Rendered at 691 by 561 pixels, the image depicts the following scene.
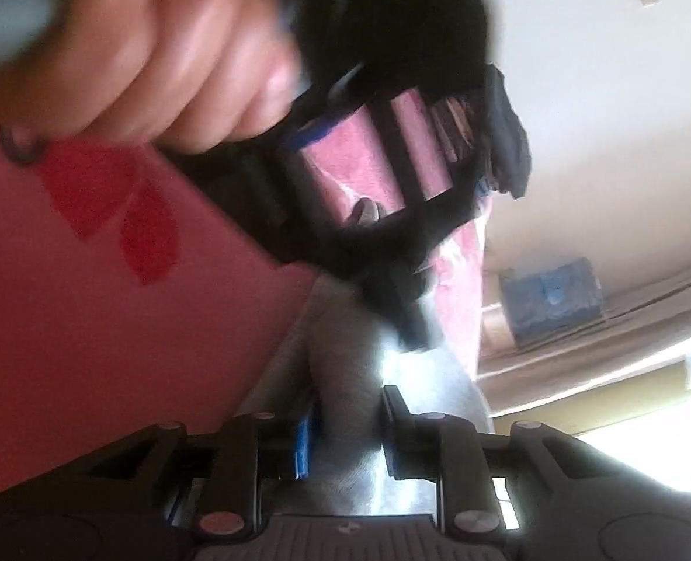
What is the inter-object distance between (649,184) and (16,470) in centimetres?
196.0

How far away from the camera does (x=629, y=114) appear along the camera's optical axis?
1369 millimetres

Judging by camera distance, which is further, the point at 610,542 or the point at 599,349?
the point at 599,349

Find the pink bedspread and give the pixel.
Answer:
(33, 302)

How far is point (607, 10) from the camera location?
1.22 m

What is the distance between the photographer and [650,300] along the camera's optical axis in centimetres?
146.6

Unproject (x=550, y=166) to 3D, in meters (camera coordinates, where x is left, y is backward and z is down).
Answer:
(-0.816, -1.566, -0.459)

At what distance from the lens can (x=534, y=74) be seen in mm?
1434

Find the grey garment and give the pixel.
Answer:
(348, 360)

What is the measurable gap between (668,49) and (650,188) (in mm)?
600

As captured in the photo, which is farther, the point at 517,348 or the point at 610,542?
the point at 517,348

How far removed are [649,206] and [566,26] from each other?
0.81m

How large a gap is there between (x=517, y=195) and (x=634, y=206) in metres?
1.10

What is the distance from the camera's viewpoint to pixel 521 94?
4.865 ft

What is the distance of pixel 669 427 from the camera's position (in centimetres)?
143.2

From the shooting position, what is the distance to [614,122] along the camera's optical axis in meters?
1.41

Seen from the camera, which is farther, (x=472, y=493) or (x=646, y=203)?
(x=646, y=203)

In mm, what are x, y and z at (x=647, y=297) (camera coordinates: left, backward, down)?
(-1249, -1493, 62)

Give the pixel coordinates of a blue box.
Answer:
(552,302)

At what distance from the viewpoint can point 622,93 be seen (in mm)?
1345
